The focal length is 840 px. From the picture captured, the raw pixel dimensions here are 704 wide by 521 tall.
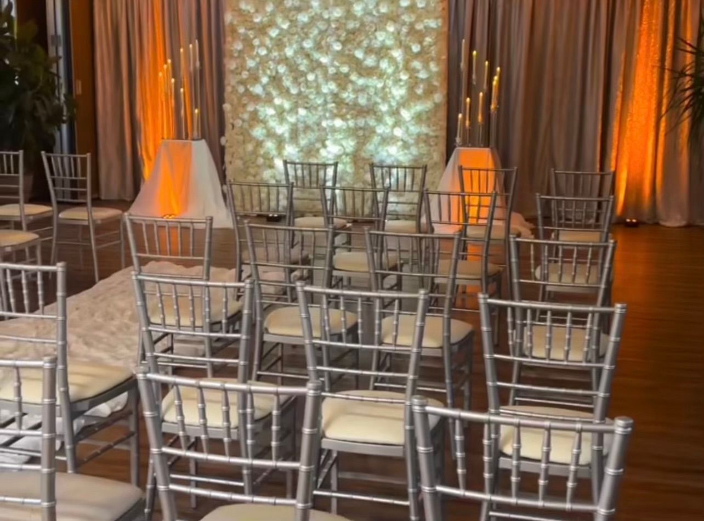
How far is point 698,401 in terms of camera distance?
12.1 feet

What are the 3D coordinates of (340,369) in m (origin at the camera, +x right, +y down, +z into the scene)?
(-0.03, 0.30, 2.35)

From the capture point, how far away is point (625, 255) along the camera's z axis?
6965 millimetres

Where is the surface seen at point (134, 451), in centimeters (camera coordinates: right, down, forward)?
(-70, 62, 273)

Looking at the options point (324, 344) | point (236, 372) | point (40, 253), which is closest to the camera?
point (324, 344)

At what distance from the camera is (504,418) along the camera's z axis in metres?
1.41

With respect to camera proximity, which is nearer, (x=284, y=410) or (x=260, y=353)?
(x=284, y=410)

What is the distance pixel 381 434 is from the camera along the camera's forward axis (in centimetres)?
227

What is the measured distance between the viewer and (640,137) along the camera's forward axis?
28.7 feet

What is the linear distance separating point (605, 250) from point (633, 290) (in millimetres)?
2502

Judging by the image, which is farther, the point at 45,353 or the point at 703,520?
the point at 45,353

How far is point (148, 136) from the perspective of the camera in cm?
981

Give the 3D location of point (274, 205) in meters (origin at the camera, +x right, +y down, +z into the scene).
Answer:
(-0.82, -0.58, 8.91)

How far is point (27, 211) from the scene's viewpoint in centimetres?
589

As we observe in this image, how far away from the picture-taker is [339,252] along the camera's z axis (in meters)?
5.20

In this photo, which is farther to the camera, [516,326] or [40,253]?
[40,253]

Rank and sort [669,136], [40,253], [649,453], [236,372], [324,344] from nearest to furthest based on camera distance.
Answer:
1. [324,344]
2. [649,453]
3. [236,372]
4. [40,253]
5. [669,136]

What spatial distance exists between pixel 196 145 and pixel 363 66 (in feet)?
6.23

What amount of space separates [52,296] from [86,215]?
0.64 metres

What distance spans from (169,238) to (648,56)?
6.61 metres

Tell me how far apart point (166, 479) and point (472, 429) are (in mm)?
1943

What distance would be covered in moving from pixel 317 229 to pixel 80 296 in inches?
104

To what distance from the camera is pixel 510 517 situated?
6.99 feet
